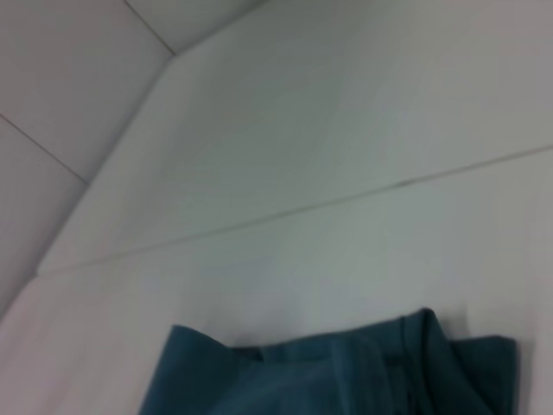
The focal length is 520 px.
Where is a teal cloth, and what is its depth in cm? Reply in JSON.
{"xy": [398, 367], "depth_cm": 30.3}
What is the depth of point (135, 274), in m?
0.642
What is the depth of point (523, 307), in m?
0.303
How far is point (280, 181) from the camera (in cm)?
56.6
